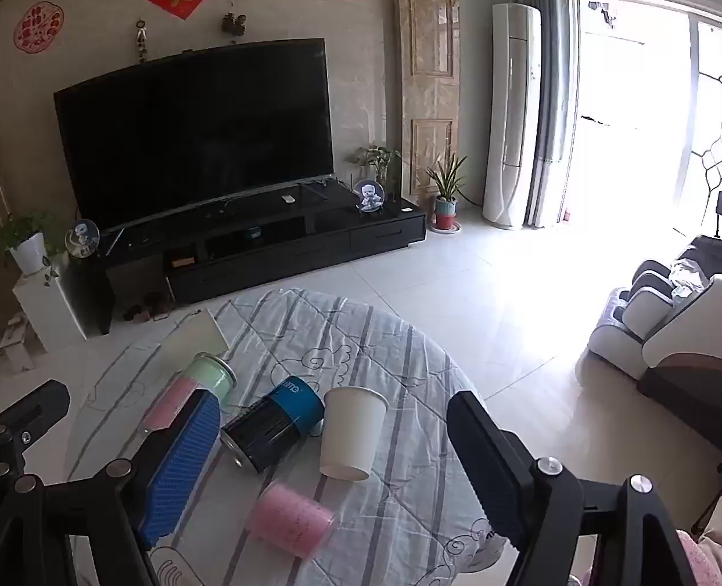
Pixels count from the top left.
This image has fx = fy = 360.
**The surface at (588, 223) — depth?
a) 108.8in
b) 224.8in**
a) 108.8in

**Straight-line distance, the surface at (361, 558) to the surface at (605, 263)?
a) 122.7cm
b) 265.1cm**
b) 265.1cm

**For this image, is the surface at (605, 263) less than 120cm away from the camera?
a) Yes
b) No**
b) No

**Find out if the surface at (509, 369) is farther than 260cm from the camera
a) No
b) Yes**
a) No

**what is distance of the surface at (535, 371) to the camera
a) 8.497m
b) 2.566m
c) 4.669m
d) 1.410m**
d) 1.410m

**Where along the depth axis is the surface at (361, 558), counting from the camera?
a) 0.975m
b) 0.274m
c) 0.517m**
b) 0.274m

